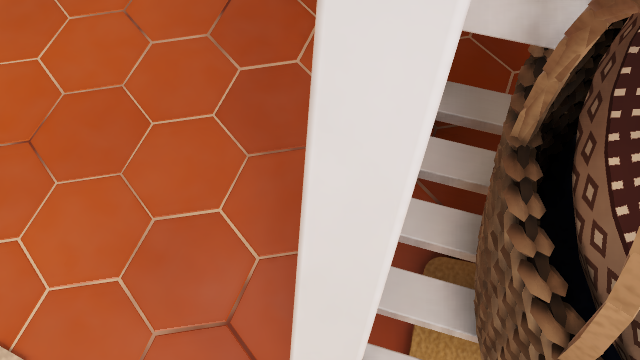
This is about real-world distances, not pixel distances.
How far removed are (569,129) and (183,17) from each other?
566 millimetres

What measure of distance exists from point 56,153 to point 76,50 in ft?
0.549

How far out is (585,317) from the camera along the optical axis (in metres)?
0.357

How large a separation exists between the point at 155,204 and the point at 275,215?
14.5 centimetres

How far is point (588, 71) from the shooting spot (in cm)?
45.9

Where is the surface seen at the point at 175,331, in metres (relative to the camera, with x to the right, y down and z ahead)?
(-0.155, 0.163, 0.651)

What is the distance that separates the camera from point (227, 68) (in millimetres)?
817

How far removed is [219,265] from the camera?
68.4cm

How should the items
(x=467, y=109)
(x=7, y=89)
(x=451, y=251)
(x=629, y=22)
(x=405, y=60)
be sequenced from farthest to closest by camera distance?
(x=7, y=89) → (x=467, y=109) → (x=451, y=251) → (x=629, y=22) → (x=405, y=60)

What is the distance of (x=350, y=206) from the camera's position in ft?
0.843

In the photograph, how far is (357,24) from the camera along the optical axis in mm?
188

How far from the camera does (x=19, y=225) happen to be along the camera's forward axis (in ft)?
2.359

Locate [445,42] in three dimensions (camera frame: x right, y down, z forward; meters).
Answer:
(0.038, -0.042, 0.184)

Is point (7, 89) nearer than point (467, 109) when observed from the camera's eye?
No

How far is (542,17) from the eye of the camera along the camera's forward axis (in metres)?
0.287

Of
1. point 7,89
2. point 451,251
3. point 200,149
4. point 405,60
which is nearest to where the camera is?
point 405,60

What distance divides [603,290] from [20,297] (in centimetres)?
62.0

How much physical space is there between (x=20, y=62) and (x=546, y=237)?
77.8 centimetres

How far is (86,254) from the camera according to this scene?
0.697 meters

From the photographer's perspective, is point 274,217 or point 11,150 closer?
point 274,217

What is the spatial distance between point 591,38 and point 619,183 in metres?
0.071

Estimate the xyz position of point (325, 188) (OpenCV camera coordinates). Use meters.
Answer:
(0.002, 0.004, 0.253)

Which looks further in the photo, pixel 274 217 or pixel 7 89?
pixel 7 89
